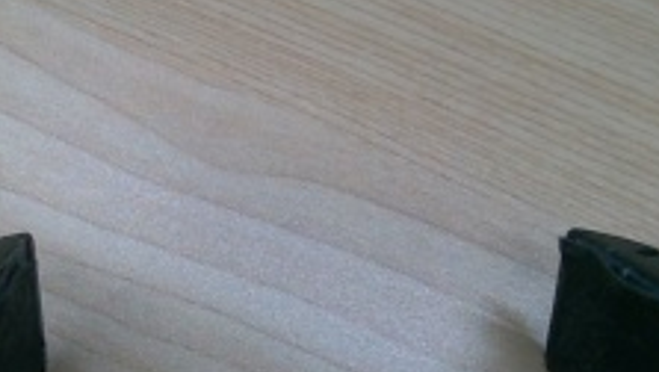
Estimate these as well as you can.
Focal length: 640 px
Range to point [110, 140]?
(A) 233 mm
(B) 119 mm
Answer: B
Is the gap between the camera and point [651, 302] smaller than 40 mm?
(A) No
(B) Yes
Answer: A
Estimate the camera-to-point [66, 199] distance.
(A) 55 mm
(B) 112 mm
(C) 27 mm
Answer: B
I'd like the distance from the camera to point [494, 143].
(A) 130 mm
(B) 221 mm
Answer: A
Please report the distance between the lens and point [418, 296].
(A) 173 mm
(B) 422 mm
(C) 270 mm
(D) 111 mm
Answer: D
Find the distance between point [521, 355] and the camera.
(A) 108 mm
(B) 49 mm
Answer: A
